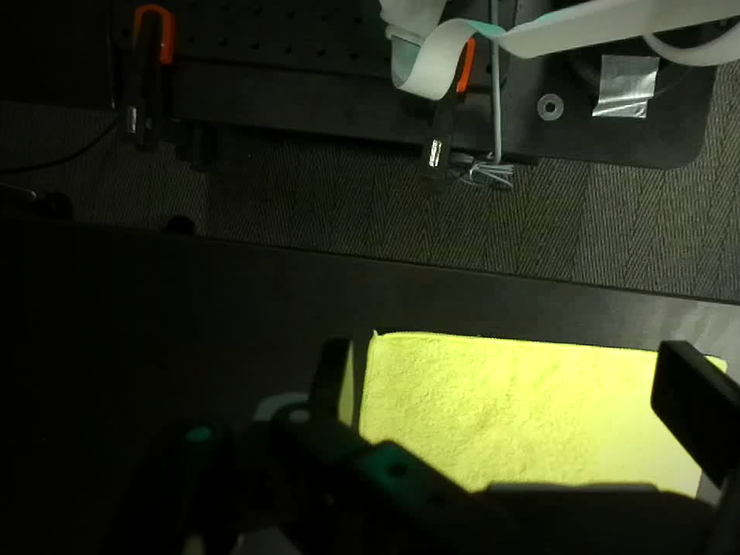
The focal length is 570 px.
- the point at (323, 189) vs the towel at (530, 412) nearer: the towel at (530, 412)
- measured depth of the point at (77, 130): 1336 mm
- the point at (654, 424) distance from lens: 506 mm
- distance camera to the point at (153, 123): 462 mm
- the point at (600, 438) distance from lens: 515 mm
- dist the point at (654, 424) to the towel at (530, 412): 112 mm
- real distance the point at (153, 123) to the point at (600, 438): 476 mm
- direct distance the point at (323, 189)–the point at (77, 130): 606 mm
